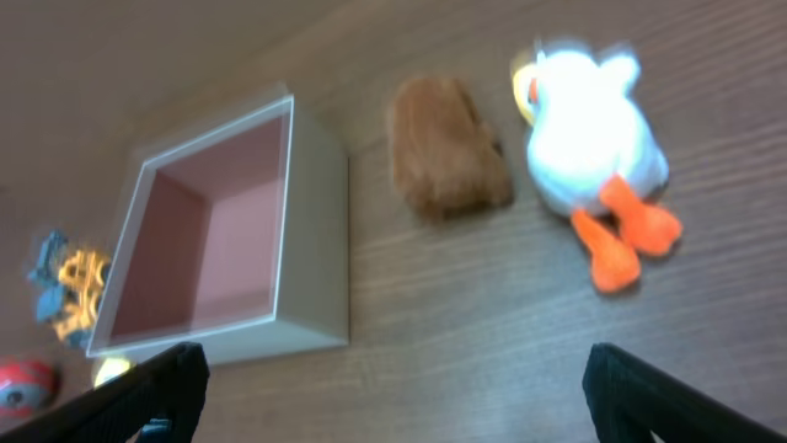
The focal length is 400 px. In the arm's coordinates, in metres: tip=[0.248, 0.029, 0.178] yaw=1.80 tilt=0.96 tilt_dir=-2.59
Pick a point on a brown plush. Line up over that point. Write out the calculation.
Brown plush: at (449, 171)
Going straight down, the gripper lands at: (514, 398)
Gap right in the picture ~ -0.018 m
Gap up in the picture ~ 0.141 m
Picture right, in the arm's axes = (cos(yaw), sin(yaw)) = (cos(1.80), sin(1.80)) = (-0.227, 0.974)
Picture up, in the arm's axes = (-sin(yaw), cos(yaw)) = (-0.974, -0.227)
Move = gap right * picture right + gap up * picture up = -0.018 * (-0.227, 0.974) + 0.141 * (-0.974, -0.227) = (-0.133, -0.050) m
Target = tip + move = (0.248, 0.029) + (-0.133, -0.050) = (0.115, -0.021) m
Length of the move = sqrt((-0.133)**2 + (-0.050)**2) = 0.142 m
Lined up before moving (within 0.02 m)? 0.142 >= 0.02, so no
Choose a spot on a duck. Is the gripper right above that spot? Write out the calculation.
Duck: at (594, 154)
Going straight down, the gripper lands at: (514, 398)
Gap right in the picture ~ 0.069 m
Gap up in the picture ~ 0.125 m
Picture right, in the arm's axes = (cos(yaw), sin(yaw)) = (cos(1.80), sin(1.80)) = (-0.227, 0.974)
Picture up, in the arm's axes = (-sin(yaw), cos(yaw)) = (-0.974, -0.227)
Move = gap right * picture right + gap up * picture up = 0.069 * (-0.227, 0.974) + 0.125 * (-0.974, -0.227) = (-0.137, 0.039) m
Target = tip + move = (0.248, 0.029) + (-0.137, 0.039) = (0.111, 0.068) m
Length of the move = sqrt((-0.137)**2 + 0.039**2) = 0.142 m
Lined up (within 0.02 m)? 0.142 >= 0.02, so no
